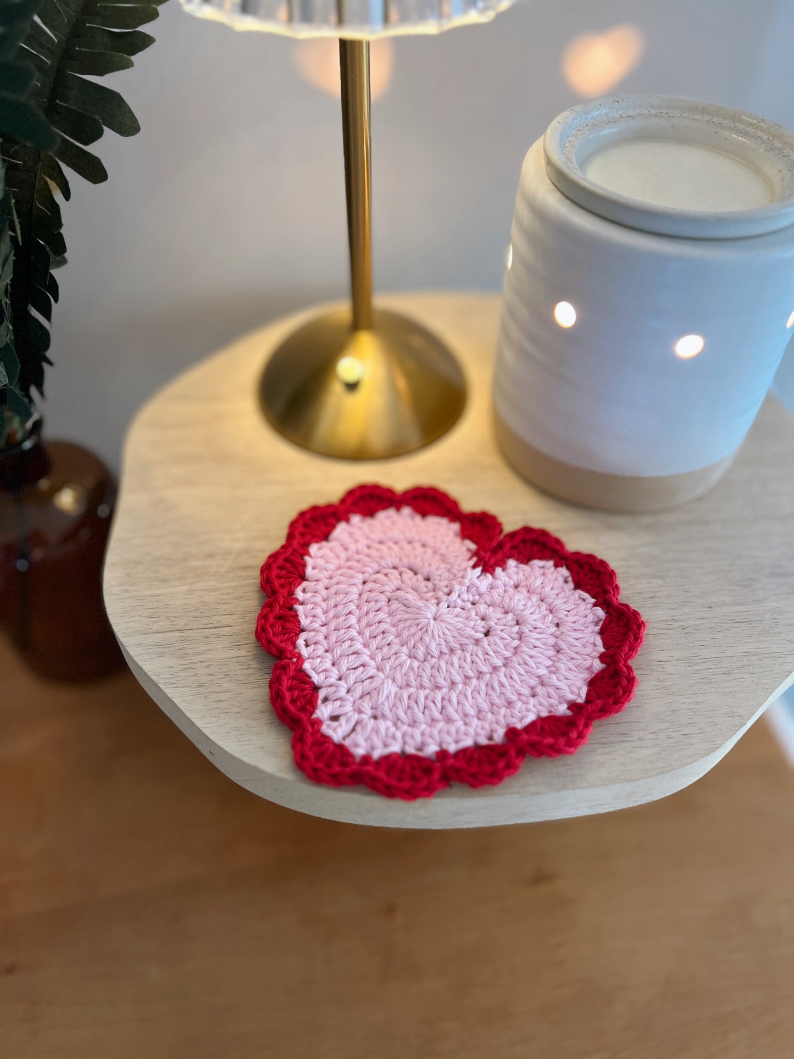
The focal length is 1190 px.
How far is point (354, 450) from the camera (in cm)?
49.9
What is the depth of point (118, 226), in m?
0.561
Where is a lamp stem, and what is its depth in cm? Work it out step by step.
Location: (358, 172)
Edge pixels: (354, 40), (362, 328)
Size in the image = √((362 - 354)² + (328 - 40)²) = 288 px
Actual size ≈ 10.9 cm
Distance = focal length · actual size / size in the image = 1190 · 10.9 / 288 = 45.0 cm
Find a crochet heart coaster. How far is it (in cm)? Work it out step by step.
Location: (437, 644)
Edge pixels: (256, 628), (628, 660)
Size in the image = √((628 - 256)² + (660 - 628)²) = 373 px
Actual size ≈ 13.4 cm
Distance = focal length · actual size / size in the image = 1190 · 13.4 / 373 = 42.8 cm
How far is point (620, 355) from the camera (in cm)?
41.9
